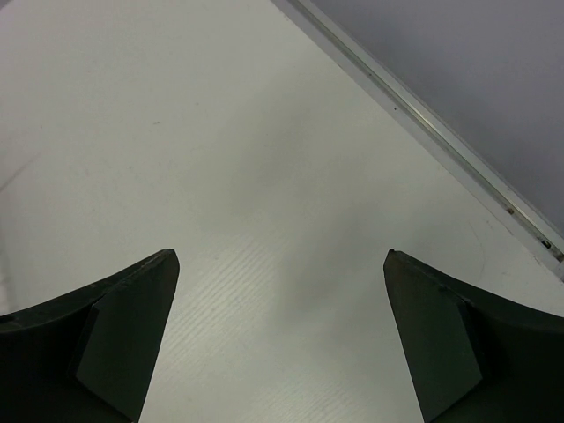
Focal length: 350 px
If I'm looking through this camera, how far away is the metal strip at x=423, y=128, in cm?
34.9
Where along the depth axis is pixel x=350, y=112, counting from the camera, in cm?
34.1
Please report the distance between the lens and pixel x=519, y=36. (Unit: cm)
23.8
If I drew a straight line from pixel x=519, y=36 to the metal strip at x=423, y=128, how long would it be, in cm?
11.9
